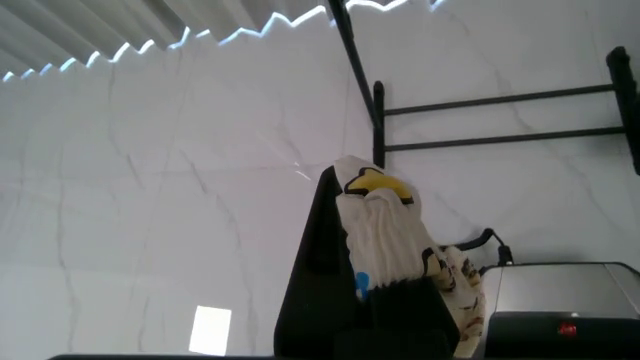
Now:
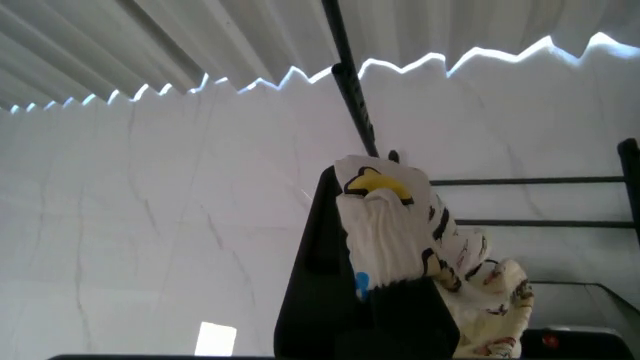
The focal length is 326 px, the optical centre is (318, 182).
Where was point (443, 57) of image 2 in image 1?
out of view
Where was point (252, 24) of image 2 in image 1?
out of view
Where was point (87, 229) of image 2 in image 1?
[68, 189]
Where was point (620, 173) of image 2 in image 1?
[609, 81]
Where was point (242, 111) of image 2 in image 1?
[224, 61]
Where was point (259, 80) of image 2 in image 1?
[240, 30]
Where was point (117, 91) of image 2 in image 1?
[97, 52]
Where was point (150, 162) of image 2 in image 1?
[131, 118]
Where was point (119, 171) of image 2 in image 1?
[100, 130]
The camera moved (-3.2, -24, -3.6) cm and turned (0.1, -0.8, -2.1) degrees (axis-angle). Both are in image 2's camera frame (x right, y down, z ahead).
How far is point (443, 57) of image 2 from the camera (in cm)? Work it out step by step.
In image 1: out of view, so can't triangulate
Depth by eye ≈ 130.1 cm
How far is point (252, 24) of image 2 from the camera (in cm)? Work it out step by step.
In image 1: out of view, so can't triangulate
Depth by eye ≈ 124.3 cm
